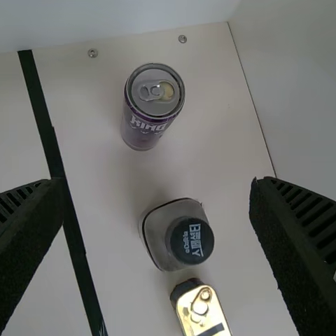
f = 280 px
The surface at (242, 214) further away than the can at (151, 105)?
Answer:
Yes.
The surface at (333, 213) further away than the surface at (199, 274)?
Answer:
No.
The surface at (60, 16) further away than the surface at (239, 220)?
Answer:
No.
